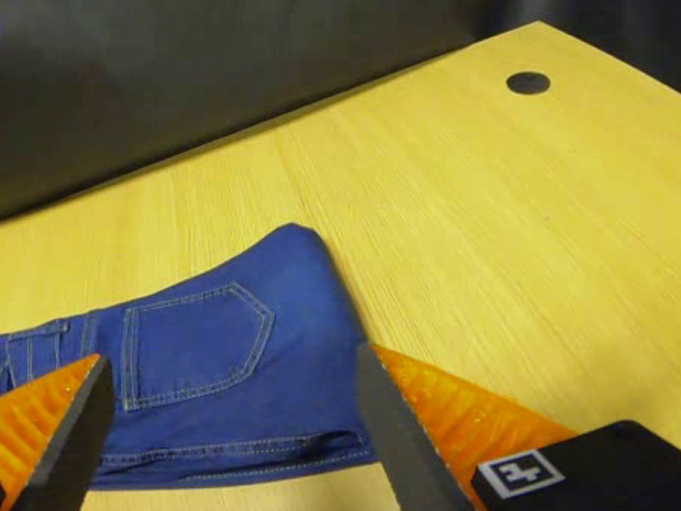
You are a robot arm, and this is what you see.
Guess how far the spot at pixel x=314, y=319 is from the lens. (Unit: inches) It's about 13.9 inches away.
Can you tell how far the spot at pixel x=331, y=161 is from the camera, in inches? Close to 22.2 inches.
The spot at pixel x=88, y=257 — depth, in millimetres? Approximately 533 millimetres.
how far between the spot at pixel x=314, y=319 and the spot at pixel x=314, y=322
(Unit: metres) Best guess: 0.003 metres.
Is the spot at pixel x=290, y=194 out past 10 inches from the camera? yes
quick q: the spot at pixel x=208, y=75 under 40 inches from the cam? yes
